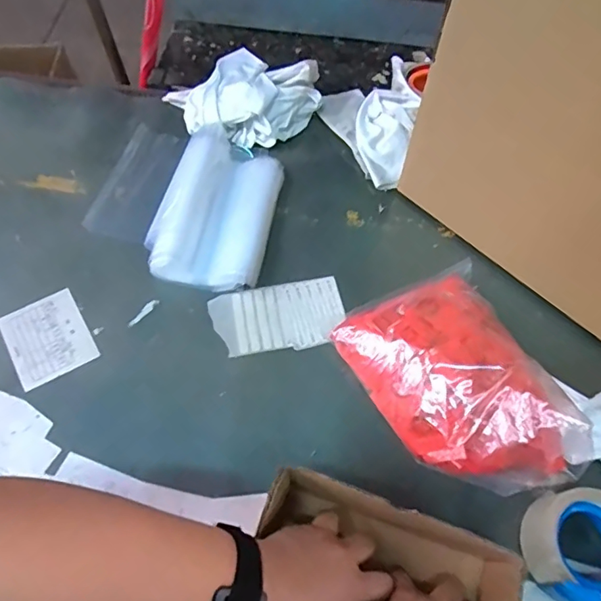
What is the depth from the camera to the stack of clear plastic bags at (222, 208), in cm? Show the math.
Edge pixels: (219, 124), (178, 283)
True span across the line of sight ~ 21.3 cm
Span in pixels = sqrt((219 - 178)**2 + (283 - 124)**2) = 164 px
Focal length ~ 500 px
Distance = focal length * true span / span in pixels = 500 * 21.3 / 164 = 64.9 cm
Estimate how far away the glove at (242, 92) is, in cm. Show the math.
Edge pixels: (163, 97), (308, 123)
True span across the line of sight ~ 21.4 cm
Span in pixels = sqrt((308 - 163)**2 + (123 - 97)**2) = 147 px
Distance = focal length * true span / span in pixels = 500 * 21.4 / 147 = 72.8 cm
